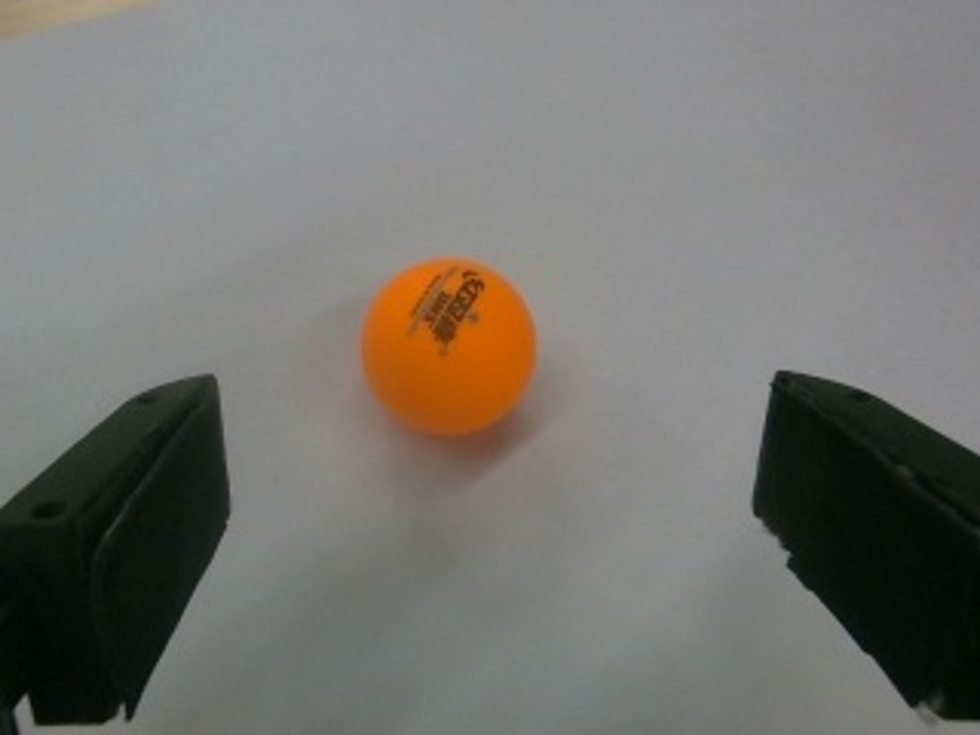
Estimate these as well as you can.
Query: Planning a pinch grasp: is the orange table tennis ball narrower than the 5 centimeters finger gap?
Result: Yes.
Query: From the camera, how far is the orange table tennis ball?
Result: 13.5 centimeters.
